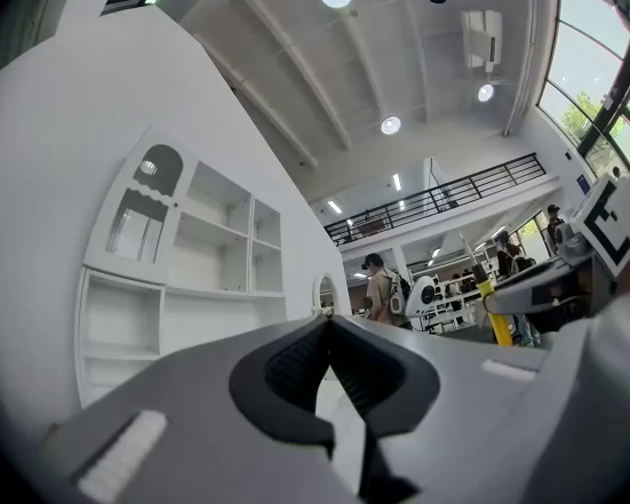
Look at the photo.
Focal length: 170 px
Of the two, point x=305, y=260 and point x=403, y=135, which one is farther back?
Looks like point x=403, y=135.
If you measured from the camera, would point x=284, y=111 or point x=287, y=210 be closer?
That's point x=287, y=210.
depth from camera for point x=229, y=181
Roughly 91 cm from the viewpoint.
How distant is point x=324, y=84 from point x=229, y=181?
Approximately 488 cm.
Camera distance of point x=324, y=84?
Estimated at 342 cm.
From the camera, how far is point x=451, y=114?
About 375 cm from the camera.
Taking depth into account, what's the distance between point x=284, y=111 and point x=287, y=210?
About 431 cm.
